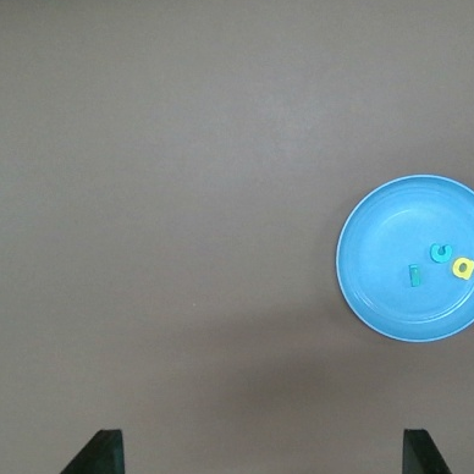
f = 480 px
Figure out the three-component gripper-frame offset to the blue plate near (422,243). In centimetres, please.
Looks like 16.3 cm right, 4.7 cm up and 41.1 cm forward.
